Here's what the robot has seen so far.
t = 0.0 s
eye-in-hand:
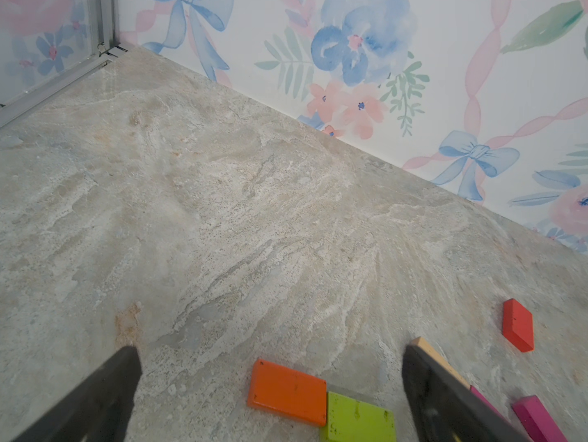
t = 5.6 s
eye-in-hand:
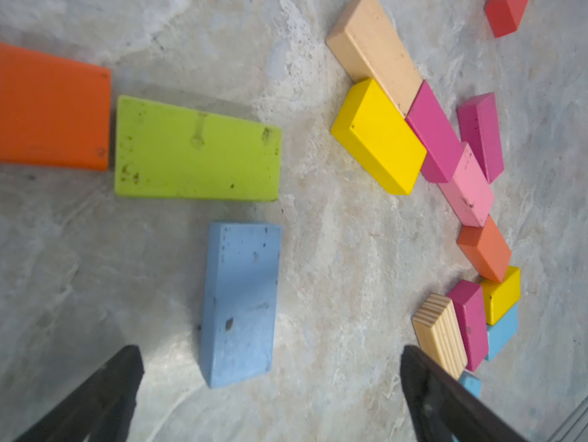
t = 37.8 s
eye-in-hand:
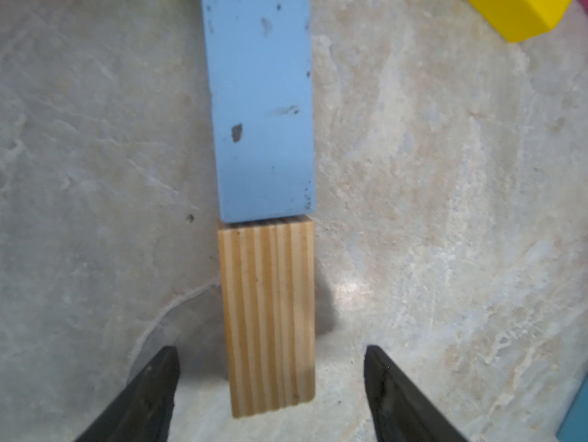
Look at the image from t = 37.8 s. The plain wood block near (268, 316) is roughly 0.029m across.
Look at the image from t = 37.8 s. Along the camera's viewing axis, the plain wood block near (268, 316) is 0.084m out.
